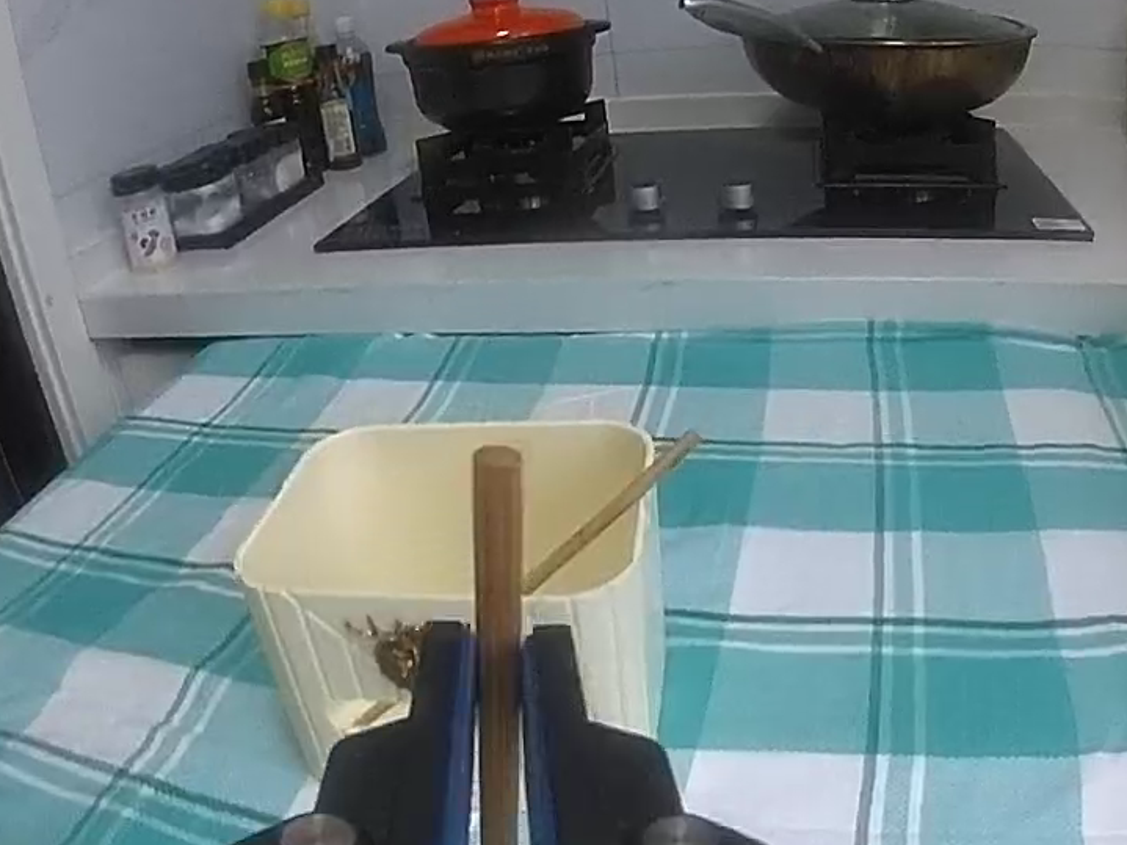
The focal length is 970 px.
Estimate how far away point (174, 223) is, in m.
1.004
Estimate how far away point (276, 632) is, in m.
0.360
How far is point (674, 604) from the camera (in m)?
0.492
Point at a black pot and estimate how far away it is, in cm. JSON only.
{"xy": [503, 83], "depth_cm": 96.4}
